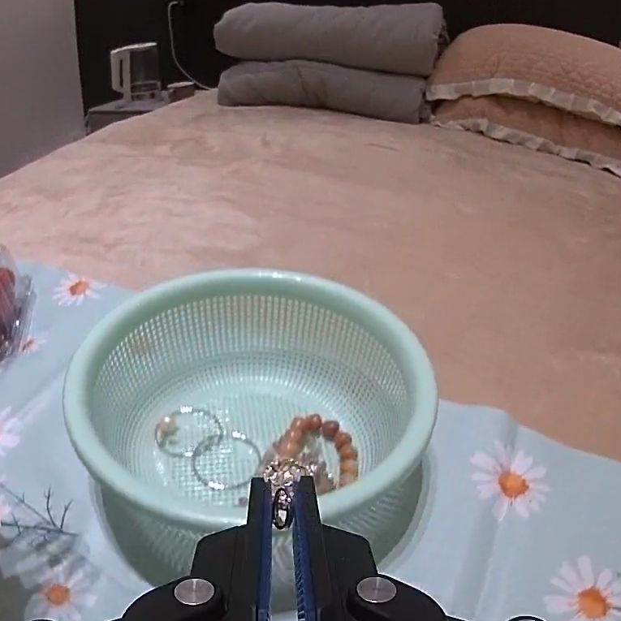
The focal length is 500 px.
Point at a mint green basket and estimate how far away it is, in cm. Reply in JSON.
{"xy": [256, 347], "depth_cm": 37.4}
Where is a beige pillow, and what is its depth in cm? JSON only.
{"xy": [585, 76], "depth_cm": 90.1}
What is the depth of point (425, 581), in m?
0.247
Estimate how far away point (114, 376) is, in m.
0.305
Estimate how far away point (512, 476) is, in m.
0.295
